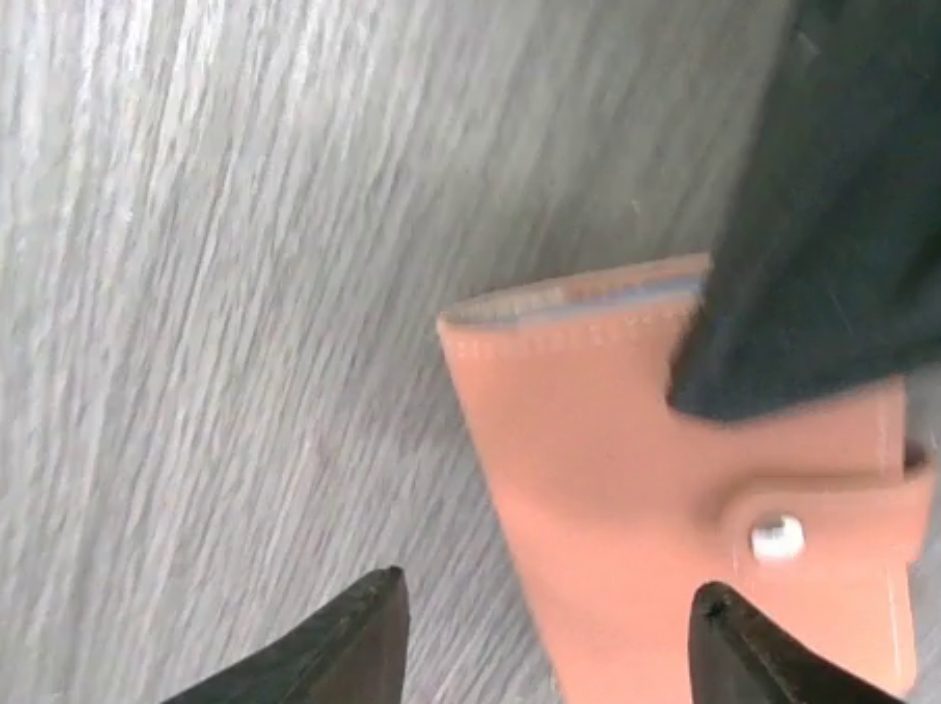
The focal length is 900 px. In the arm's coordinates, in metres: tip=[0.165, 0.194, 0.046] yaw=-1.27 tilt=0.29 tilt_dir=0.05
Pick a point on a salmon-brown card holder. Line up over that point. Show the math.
Salmon-brown card holder: pixel (655, 503)
Going straight down, the gripper lands at: (538, 531)
Gap right in the picture ~ 0.021 m
Gap up in the picture ~ 0.007 m
Picture right, in the arm's axes = (cos(yaw), sin(yaw)) = (cos(-1.27), sin(-1.27)) = (0.296, -0.955)
Picture up, in the arm's axes = (-sin(yaw), cos(yaw)) = (0.955, 0.296)
Move = gap right * picture right + gap up * picture up = 0.021 * (0.296, -0.955) + 0.007 * (0.955, 0.296) = (0.013, -0.018) m
Target = tip + move = (0.165, 0.194) + (0.013, -0.018) = (0.178, 0.176) m
Distance to move = sqrt(0.013**2 + (-0.018)**2) = 0.022 m
Lined up already (within 0.02 m)? 0.022 >= 0.02, so no
